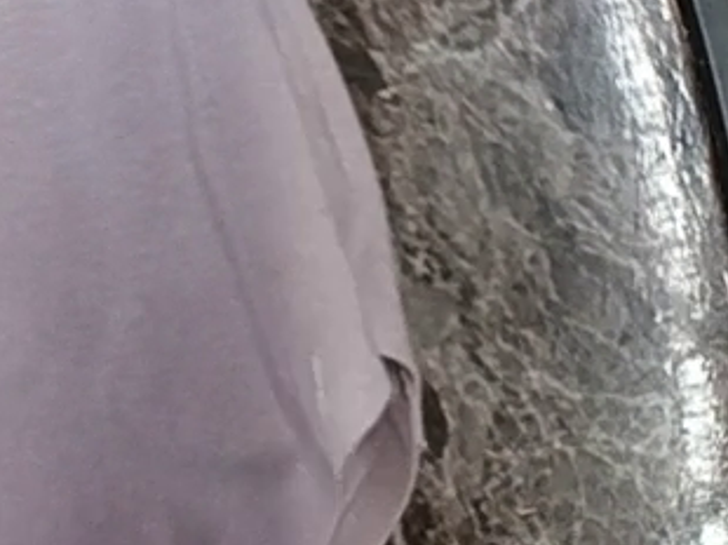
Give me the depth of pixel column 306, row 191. 5.3 inches
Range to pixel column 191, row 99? 5.4 inches
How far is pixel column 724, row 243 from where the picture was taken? 4.8 inches
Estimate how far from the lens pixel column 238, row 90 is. 5.3 inches
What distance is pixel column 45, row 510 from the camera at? 5.3 inches
